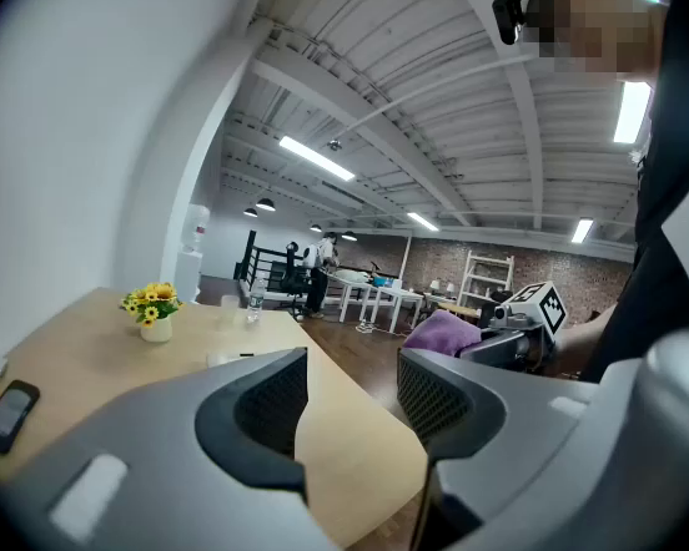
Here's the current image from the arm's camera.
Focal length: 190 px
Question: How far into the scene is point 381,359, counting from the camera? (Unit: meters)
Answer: 2.404

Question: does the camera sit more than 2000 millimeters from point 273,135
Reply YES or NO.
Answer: YES

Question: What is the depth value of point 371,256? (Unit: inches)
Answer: 222.5

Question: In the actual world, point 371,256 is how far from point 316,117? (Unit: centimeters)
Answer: 406.5

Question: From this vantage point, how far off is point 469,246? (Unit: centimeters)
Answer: 420.1

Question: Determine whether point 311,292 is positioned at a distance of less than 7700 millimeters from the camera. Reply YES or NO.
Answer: YES

